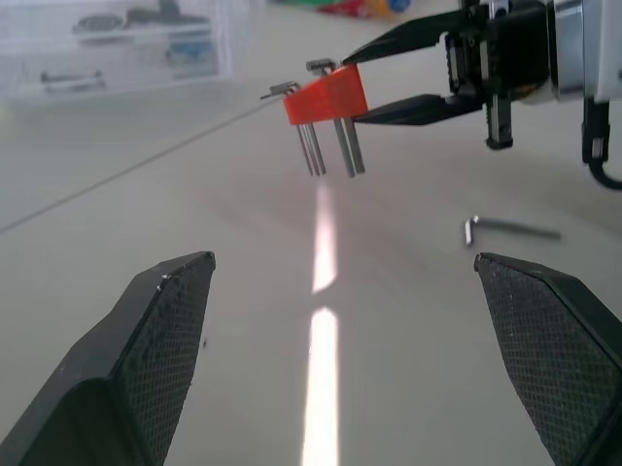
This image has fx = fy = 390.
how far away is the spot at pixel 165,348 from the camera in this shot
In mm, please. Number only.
69
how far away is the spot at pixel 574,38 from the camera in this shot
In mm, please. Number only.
180
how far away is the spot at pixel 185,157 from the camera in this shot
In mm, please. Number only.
288
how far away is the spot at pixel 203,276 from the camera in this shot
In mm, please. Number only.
92
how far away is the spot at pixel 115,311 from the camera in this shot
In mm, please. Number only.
66
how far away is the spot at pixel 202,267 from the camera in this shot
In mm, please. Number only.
91
